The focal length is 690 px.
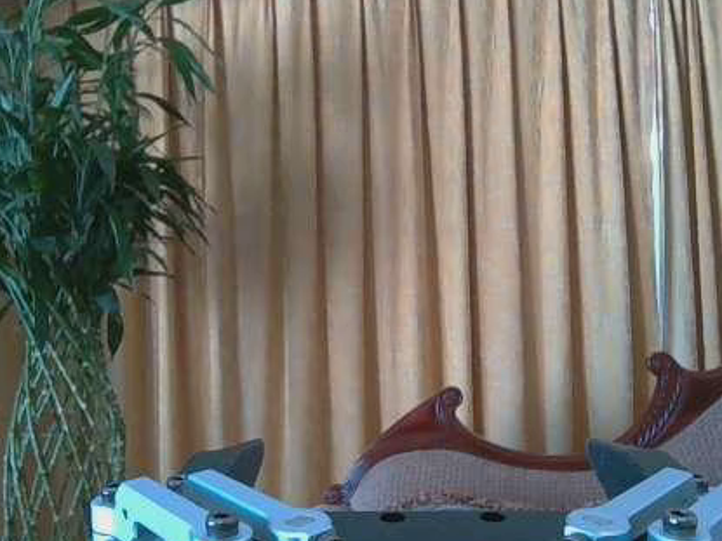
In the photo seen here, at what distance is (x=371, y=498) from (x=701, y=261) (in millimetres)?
1377

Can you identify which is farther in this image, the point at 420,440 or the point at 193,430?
the point at 193,430

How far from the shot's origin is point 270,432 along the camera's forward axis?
2393mm

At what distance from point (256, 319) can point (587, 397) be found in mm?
1172

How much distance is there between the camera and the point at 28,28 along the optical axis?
1780 mm

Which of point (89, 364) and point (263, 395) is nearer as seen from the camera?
point (89, 364)

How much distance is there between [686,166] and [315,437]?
61.90 inches

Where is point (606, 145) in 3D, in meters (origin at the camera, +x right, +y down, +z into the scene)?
(0.830, -0.423, 2.296)

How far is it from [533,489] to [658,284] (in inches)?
37.05

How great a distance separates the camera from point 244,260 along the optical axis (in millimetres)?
2454

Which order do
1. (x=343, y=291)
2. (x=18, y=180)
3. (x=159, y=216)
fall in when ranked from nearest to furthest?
(x=18, y=180), (x=159, y=216), (x=343, y=291)

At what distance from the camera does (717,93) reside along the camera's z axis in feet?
7.496

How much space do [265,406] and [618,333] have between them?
1.238m

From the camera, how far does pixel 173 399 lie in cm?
242.8

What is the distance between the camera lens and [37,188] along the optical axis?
5.624 ft

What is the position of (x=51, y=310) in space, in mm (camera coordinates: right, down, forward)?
(-800, 105, 1800)

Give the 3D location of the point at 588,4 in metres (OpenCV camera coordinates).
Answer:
(0.784, -0.915, 2.346)

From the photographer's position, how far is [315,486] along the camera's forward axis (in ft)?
7.788

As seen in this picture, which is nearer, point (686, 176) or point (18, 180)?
point (18, 180)

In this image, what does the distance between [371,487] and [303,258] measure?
0.938 m

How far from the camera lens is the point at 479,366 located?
2328 mm

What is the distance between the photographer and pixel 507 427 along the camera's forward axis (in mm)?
2274

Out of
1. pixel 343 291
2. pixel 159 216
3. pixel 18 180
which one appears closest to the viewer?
pixel 18 180
